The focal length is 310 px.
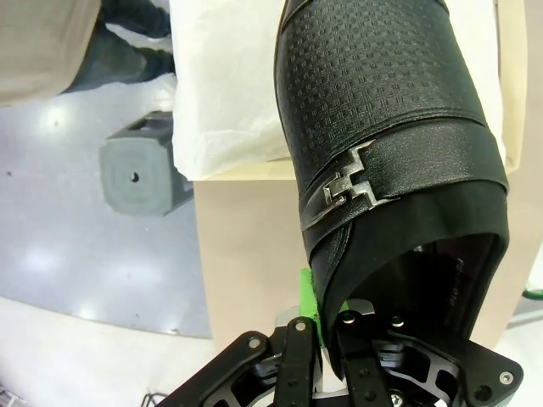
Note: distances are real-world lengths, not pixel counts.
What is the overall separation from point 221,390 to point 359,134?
98 millimetres

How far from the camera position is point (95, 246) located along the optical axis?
1.514m

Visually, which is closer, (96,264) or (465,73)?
(465,73)

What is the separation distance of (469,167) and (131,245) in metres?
1.637

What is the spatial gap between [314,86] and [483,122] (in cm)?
6.9

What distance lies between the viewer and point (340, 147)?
0.109 metres

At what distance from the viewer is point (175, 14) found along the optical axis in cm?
22.4

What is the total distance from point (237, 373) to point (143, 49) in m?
1.052

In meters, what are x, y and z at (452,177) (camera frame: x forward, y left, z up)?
(0.085, -0.056, 0.010)

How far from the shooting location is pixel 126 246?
4.910 ft

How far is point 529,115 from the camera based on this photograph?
1.103 feet

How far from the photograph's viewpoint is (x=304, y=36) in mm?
120

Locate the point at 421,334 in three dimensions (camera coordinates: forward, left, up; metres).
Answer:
(0.091, -0.051, -0.043)

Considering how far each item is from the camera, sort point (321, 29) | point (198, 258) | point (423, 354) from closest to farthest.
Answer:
point (423, 354), point (321, 29), point (198, 258)

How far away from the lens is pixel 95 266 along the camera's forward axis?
1.569 meters

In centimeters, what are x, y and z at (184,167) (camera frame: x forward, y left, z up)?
(26.7, 7.9, 3.7)

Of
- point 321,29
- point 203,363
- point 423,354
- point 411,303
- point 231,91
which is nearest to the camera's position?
point 423,354

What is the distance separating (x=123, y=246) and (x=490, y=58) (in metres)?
1.660

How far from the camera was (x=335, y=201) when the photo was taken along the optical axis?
0.107 metres

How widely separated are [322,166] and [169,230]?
1.434m

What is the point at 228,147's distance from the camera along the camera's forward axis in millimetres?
278

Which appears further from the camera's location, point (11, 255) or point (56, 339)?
point (56, 339)
